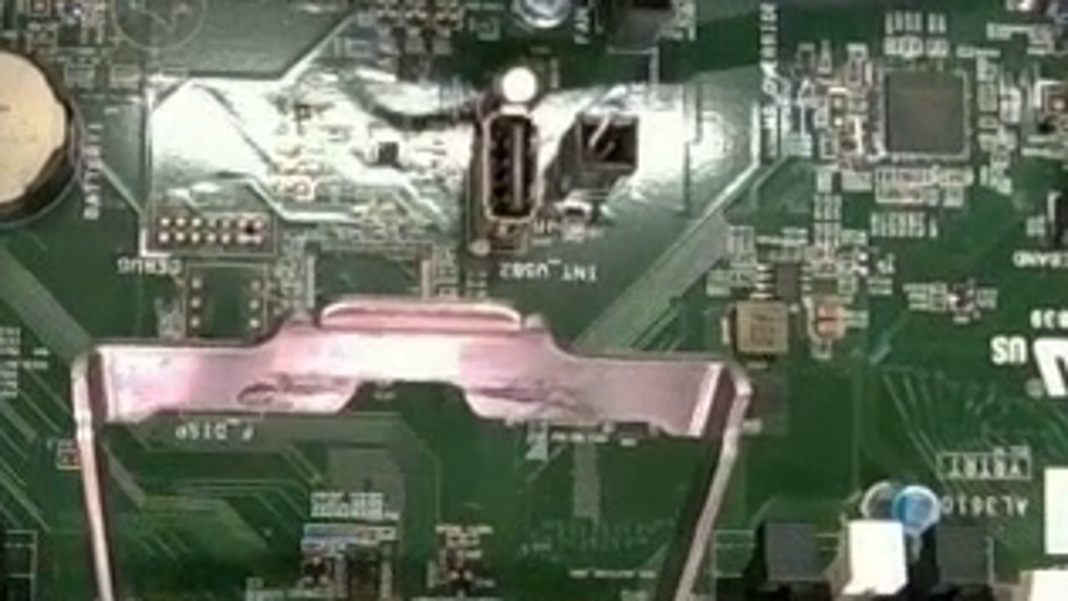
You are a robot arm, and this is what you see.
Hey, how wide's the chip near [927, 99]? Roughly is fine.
1 cm
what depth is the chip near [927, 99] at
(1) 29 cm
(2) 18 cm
(2)
